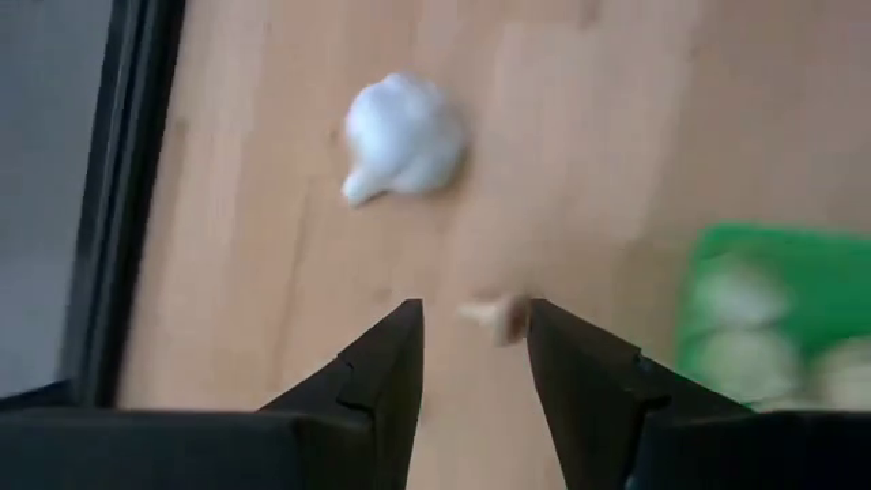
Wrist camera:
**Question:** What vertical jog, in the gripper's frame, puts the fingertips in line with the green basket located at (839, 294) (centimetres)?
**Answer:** down by 2.9

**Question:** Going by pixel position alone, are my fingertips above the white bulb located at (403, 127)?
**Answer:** no

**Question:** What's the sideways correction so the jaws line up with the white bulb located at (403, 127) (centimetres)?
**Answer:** left by 2.6

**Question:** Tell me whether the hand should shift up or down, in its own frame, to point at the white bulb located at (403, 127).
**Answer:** up

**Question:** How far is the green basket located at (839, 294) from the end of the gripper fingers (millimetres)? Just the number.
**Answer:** 186

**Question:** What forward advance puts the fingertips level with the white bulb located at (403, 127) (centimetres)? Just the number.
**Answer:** 10.6

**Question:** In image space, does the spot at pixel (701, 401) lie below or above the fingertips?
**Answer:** below

